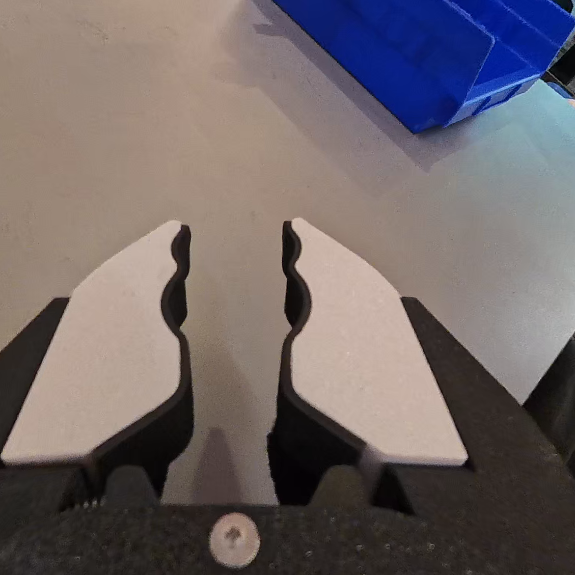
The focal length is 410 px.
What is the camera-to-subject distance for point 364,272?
4.10 inches

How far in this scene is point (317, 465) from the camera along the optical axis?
0.249ft

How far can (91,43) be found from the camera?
0.953 ft

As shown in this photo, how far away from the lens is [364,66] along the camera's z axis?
403 millimetres

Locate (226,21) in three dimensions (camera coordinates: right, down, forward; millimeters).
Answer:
(-63, -264, 381)

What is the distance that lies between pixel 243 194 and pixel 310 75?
18.9 centimetres

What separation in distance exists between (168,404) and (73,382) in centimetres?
1.8

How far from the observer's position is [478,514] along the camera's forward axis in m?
0.061

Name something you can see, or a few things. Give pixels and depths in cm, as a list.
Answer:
- grey table [69,94]: 25.7 cm
- blue bin [403,21]: 35.4 cm

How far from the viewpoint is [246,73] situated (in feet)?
1.151

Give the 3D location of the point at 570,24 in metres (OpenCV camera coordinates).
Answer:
(0.289, -0.276, 0.445)

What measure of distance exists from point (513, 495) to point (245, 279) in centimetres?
19.3

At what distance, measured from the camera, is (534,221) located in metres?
0.407

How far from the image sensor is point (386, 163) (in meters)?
0.363
